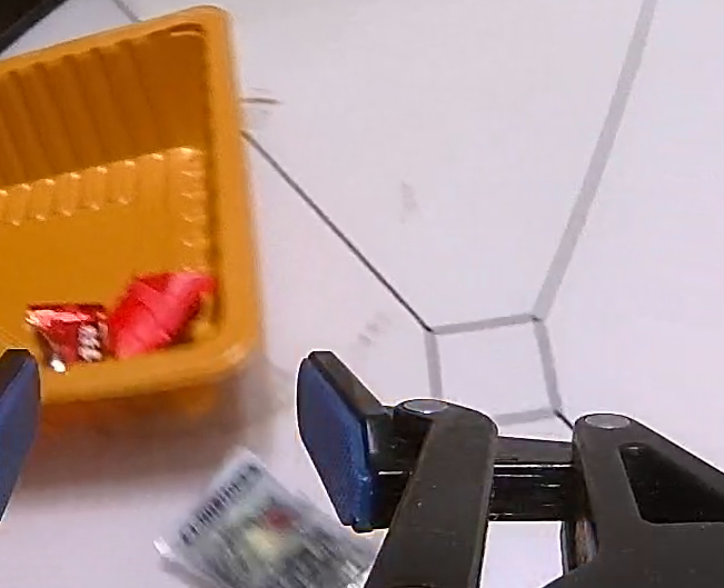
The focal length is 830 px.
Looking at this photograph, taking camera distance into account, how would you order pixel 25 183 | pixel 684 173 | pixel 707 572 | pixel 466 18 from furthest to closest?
pixel 466 18
pixel 25 183
pixel 684 173
pixel 707 572

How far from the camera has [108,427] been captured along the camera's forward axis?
12.93 inches

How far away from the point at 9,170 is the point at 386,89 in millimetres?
212

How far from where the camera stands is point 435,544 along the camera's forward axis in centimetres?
7.4

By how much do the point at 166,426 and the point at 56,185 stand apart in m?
0.172

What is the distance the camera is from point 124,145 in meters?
0.420

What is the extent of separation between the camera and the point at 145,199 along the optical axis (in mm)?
407

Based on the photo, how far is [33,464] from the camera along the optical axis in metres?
0.320

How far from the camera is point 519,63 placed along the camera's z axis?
17.35 inches

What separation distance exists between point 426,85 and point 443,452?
14.70 inches

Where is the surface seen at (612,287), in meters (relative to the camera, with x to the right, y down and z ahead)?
(0.107, 0.000, 0.342)

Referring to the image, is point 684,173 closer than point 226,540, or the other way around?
point 226,540

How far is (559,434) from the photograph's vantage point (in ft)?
1.000

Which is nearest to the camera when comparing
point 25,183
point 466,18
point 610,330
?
point 610,330

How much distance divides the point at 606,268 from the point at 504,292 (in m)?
0.047

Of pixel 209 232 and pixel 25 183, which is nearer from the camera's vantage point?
pixel 209 232

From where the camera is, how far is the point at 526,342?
13.07 inches

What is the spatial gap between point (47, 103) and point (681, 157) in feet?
1.059

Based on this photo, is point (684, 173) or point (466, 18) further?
point (466, 18)

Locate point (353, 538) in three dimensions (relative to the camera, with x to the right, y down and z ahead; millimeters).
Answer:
(0, 80, 265)

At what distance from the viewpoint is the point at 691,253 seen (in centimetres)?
34.6

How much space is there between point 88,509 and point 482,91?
11.21 inches

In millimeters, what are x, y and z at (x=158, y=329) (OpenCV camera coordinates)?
(-74, 14, 297)
